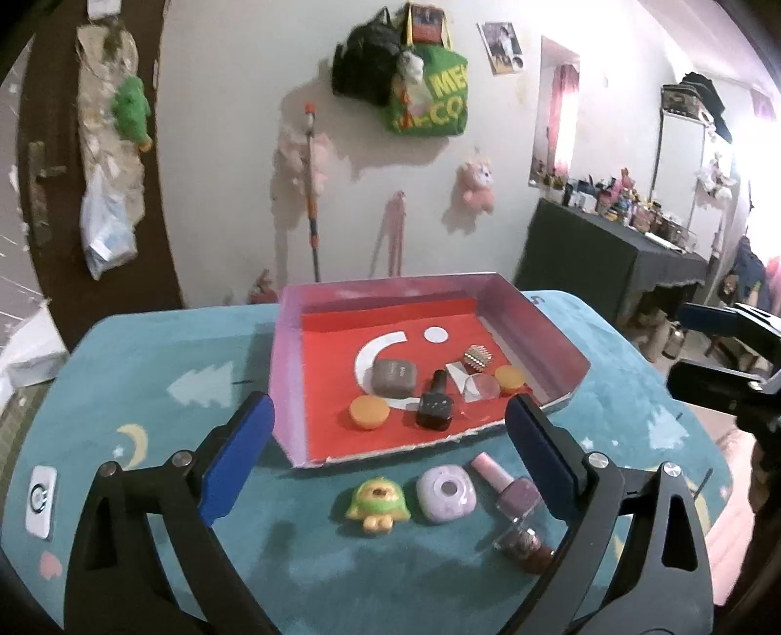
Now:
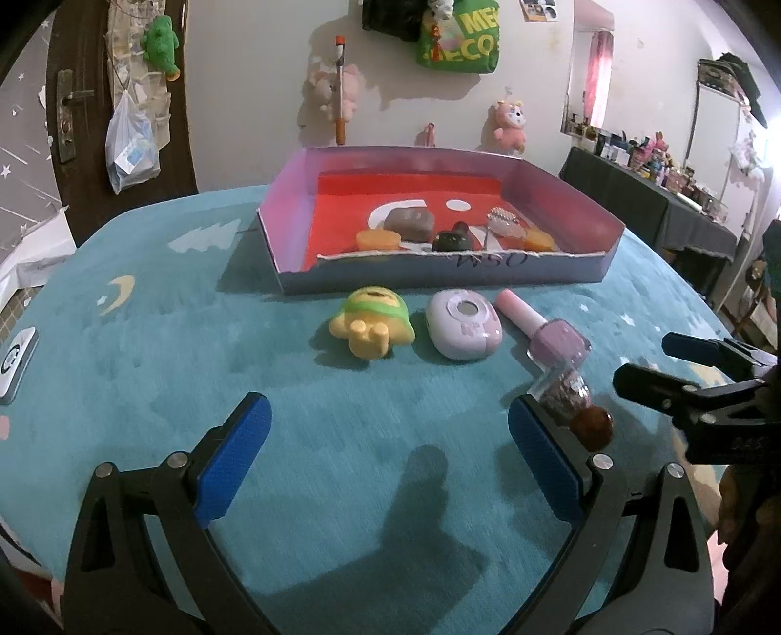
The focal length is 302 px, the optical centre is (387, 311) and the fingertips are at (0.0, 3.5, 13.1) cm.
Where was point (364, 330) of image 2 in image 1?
[374, 524]
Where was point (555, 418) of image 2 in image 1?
[512, 559]
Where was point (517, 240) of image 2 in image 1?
[491, 383]
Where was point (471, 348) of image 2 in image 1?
[452, 519]
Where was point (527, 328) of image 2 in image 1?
[496, 485]
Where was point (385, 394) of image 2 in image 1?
[390, 557]
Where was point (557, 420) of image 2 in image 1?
[514, 560]
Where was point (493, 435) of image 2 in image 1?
[469, 575]
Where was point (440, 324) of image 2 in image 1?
[428, 503]
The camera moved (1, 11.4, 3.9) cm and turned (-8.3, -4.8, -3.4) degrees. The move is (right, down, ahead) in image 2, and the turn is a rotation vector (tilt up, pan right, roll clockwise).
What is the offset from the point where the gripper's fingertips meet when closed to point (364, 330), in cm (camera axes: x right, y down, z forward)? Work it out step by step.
Same point in image 1: (374, 524)
Lens distortion: too large to triangulate
Depth ≈ 15.5 cm
Right of the camera = (x - centre x) · depth / focal length = (364 - 387) · 15.5 / 302 = -1.2 cm
Down from the camera = (y - centre y) · depth / focal length = (330 - 311) · 15.5 / 302 = 1.0 cm
Offset = (right, down, depth) - fingertips = (-1.2, 1.0, 15.5) - (0.0, 3.5, 13.1) = (-1.2, -2.5, 2.4) cm
Would closing now pinch that exact spot? no
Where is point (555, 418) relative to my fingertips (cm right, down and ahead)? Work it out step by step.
Same point in image 1: (512, 559)
Lens distortion: too large to triangulate
Depth ≈ 13.6 cm
Right of the camera ≈ 9.0 cm
Down from the camera ≈ 5.7 cm
Offset = (right, down, depth) - fingertips = (9.0, 5.7, 13.6) - (0.0, 3.5, 13.1) = (9.0, 2.2, 0.5) cm
Would closing now pinch that exact spot? no
